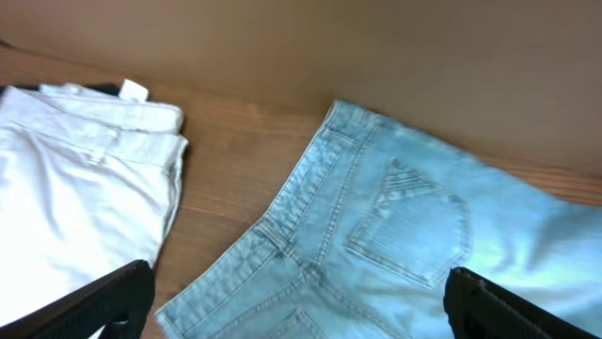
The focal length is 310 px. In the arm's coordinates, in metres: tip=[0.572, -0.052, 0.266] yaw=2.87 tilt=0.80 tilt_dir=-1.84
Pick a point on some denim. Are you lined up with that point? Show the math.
Denim: at (391, 211)
Where the gripper would land if lowered vertically: (299, 279)
Offset right in the image ≈ 0.113 m
Offset up in the image ≈ 0.081 m
Image right, in the arm's axes = (cos(yaw), sin(yaw)) = (cos(2.87), sin(2.87)) = (-0.963, 0.268)
Image up, in the arm's axes = (-sin(yaw), cos(yaw)) = (-0.268, -0.963)
Move = offset right × image right + offset up × image up = 0.113 × (-0.963, 0.268) + 0.081 × (-0.268, -0.963) = (-0.131, -0.048) m
New position = tip + move = (0.572, -0.052) + (-0.131, -0.048) = (0.441, -0.100) m
Distance to move = √((-0.131)² + (-0.048)²) = 0.140 m
Lined up (within 0.02 m)? 0.140 ≥ 0.02, so no
